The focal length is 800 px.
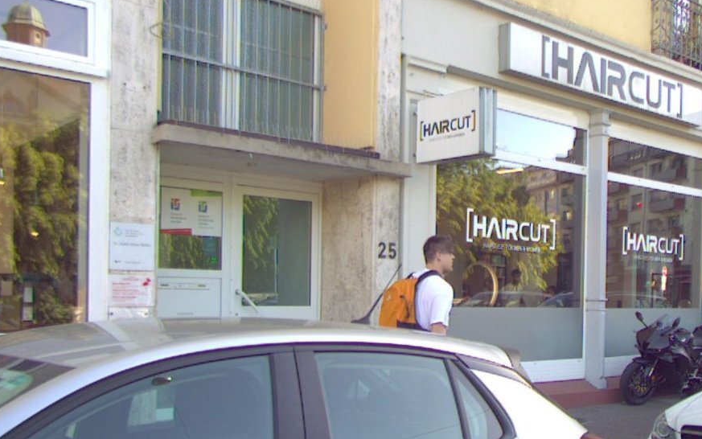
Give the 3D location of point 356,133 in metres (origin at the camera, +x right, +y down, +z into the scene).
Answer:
(0.07, -0.81, 8.03)

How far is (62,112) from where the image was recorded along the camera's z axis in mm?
7443

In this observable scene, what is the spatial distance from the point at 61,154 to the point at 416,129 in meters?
3.33

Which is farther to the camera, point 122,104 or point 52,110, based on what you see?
point 52,110

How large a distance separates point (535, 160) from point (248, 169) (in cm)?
351

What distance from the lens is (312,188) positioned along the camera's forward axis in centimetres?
840

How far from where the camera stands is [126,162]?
20.8 ft

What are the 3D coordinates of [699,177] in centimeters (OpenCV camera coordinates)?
(534, -63, 1197)

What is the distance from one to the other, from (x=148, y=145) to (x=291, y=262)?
2.84 metres

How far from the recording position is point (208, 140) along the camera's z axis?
648 centimetres

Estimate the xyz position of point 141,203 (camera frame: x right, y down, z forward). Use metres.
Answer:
(-1.63, -0.11, 6.43)

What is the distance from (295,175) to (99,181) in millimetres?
2407

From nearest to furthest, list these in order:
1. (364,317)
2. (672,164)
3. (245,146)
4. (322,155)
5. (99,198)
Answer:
(364,317), (99,198), (245,146), (322,155), (672,164)

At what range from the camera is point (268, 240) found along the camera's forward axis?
9.40 m

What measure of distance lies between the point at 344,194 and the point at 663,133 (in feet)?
17.7

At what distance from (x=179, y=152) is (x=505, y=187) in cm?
1009

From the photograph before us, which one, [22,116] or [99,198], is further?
[22,116]

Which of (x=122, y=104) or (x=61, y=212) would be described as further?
(x=61, y=212)

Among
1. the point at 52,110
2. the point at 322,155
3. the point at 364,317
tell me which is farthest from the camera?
the point at 52,110

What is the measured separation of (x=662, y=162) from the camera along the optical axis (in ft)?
45.8

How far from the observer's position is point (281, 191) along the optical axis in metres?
8.16

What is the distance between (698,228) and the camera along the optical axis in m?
11.9

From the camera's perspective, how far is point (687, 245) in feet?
38.7
